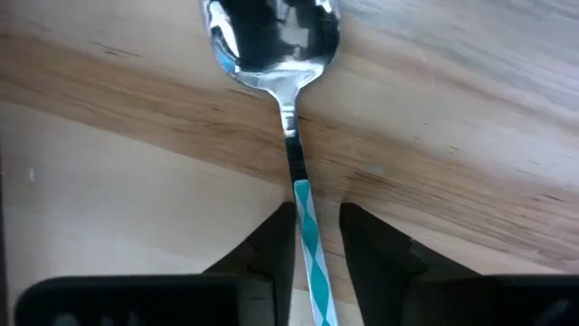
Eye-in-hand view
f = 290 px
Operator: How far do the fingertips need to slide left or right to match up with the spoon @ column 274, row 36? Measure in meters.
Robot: 0.015 m to the left
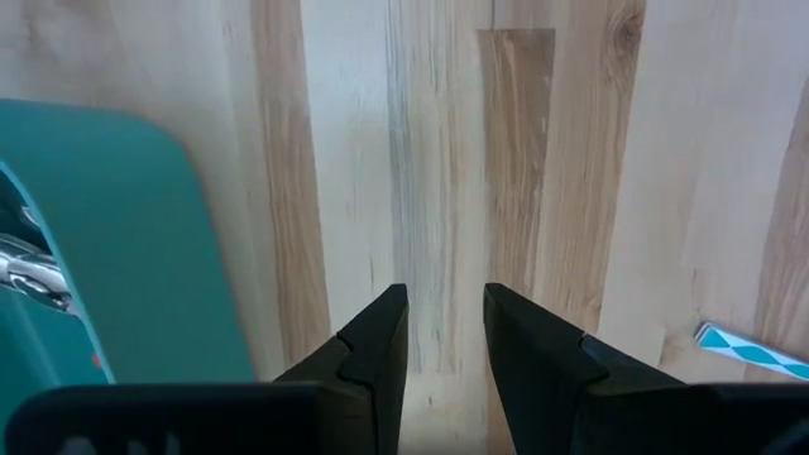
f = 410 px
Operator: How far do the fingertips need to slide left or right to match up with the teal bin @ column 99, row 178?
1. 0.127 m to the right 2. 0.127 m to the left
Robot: 2
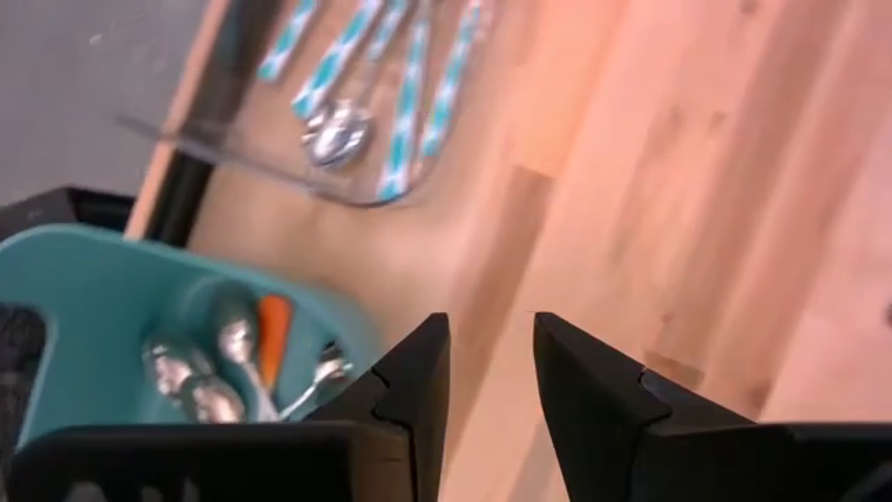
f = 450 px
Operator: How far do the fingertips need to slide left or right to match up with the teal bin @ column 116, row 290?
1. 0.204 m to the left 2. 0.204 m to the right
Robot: 1
